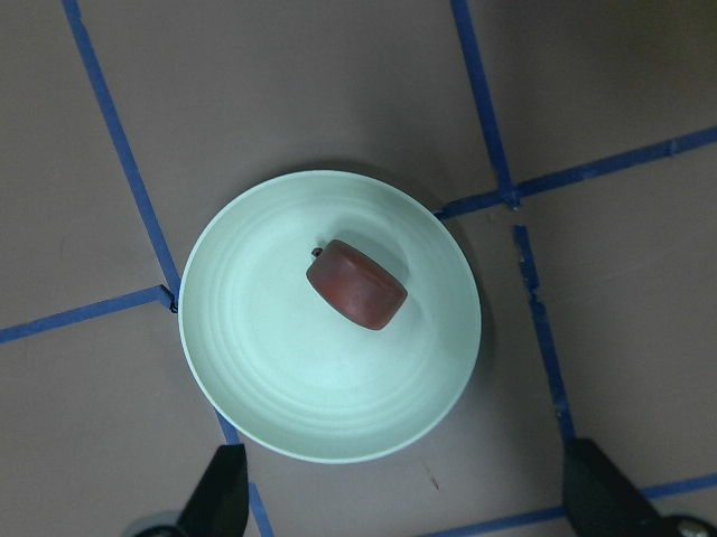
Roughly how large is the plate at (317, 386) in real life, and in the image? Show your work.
Actual size ≈ 20.0 cm
Opposite edges: (193, 248), (465, 385)
Size in pixels = √((465 - 193)² + (385 - 248)²) = 305 px
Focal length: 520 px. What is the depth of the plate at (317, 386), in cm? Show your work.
Depth = focal length · actual size / size in pixels = 520 · 20.0 / 305 = 34.1 cm
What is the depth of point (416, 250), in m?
0.347
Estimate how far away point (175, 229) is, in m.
0.364
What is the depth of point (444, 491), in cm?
39.3
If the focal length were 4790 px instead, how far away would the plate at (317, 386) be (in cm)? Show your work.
Depth = focal length · actual size / size in pixels = 4790 · 20.0 / 305 = 314.1 cm
